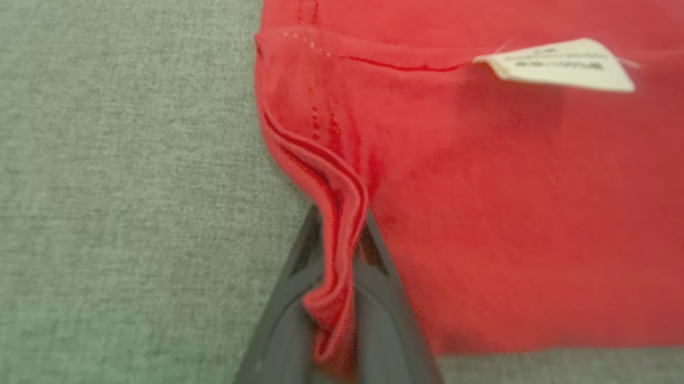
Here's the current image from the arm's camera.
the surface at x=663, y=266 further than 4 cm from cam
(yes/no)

yes

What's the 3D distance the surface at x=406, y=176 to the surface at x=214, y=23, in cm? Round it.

7 cm

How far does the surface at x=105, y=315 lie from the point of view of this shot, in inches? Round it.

3 in

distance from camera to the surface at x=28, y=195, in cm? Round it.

9 cm

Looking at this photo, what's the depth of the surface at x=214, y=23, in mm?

119 mm

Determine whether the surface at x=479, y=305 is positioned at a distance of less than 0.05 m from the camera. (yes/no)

no

